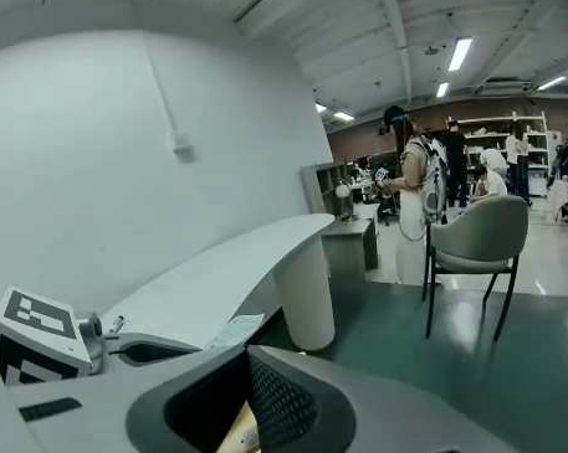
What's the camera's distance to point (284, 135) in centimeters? 159.7 centimetres
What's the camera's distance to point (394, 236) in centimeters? 290.5 centimetres
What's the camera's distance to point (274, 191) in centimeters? 142.3 centimetres
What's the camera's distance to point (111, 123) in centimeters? 58.8 centimetres
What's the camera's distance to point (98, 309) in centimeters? 48.5 centimetres
